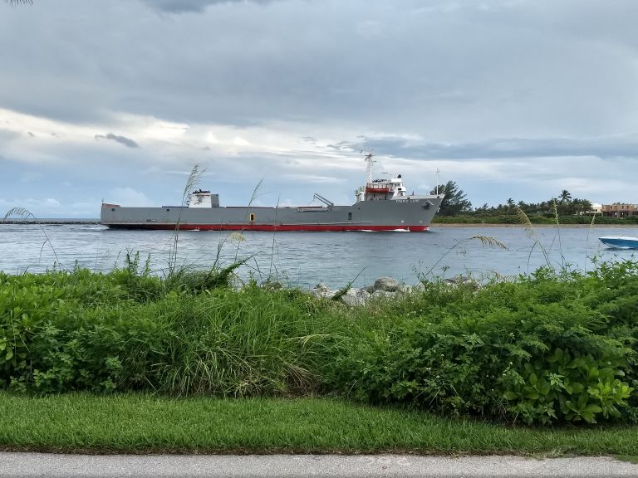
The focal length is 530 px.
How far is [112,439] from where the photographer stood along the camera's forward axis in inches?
133

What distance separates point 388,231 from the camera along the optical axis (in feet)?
188

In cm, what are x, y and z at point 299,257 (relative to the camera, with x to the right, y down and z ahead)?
(-92, 88, 2480)

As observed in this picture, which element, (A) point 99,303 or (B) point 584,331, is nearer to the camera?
(B) point 584,331

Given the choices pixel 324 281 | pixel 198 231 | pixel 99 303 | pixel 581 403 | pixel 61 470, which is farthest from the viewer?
pixel 198 231

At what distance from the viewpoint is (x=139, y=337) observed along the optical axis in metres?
4.45

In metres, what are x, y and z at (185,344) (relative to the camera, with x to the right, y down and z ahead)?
(-1.15, 0.91, 4.56)

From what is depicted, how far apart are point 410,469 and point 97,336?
2782mm

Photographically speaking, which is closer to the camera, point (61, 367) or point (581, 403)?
point (581, 403)

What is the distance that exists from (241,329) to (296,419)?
124 cm

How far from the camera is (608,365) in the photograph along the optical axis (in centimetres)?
378

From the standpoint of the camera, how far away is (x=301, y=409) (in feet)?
13.0

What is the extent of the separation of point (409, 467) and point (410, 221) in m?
55.7

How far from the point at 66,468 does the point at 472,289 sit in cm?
505

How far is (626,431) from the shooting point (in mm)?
3660

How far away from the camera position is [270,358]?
464 centimetres

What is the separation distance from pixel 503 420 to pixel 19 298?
4.34 meters

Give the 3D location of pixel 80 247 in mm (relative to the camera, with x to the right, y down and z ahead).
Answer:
(-14589, 533, 32250)

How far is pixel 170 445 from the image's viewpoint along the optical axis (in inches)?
132

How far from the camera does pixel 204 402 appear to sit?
4.13 metres

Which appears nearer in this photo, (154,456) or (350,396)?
(154,456)

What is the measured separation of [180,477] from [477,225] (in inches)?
2823

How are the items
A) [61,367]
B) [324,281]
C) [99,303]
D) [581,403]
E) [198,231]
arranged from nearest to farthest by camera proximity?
[581,403]
[61,367]
[99,303]
[324,281]
[198,231]
